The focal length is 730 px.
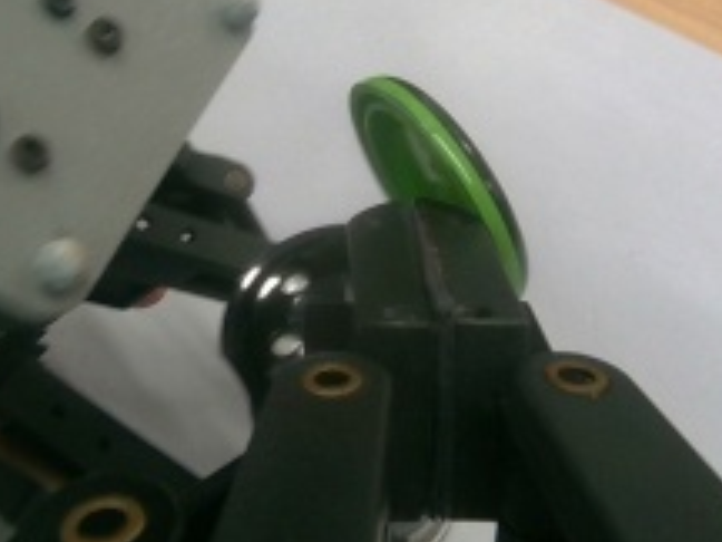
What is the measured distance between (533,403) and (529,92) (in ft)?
0.744

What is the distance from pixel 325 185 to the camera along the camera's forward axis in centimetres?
27.2

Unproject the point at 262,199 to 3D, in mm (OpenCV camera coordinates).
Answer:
(-37, -27, 271)

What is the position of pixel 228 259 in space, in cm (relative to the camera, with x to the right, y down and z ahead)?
(-2.9, -0.3, 15.9)

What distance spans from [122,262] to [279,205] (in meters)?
0.116

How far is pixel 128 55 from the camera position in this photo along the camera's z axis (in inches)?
3.07

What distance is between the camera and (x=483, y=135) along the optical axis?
0.278 m

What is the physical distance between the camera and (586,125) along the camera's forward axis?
276 mm

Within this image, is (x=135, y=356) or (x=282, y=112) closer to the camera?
(x=135, y=356)

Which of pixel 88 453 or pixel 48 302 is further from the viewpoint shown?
pixel 88 453

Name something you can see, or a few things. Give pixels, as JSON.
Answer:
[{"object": "green lid", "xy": [439, 172]}]

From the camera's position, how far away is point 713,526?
6.5 centimetres

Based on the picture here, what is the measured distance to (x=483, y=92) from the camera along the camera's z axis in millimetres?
291

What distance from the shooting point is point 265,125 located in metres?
0.292

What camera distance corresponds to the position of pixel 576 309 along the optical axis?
234mm

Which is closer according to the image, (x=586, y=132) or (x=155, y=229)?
(x=155, y=229)

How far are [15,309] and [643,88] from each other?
27.0 cm
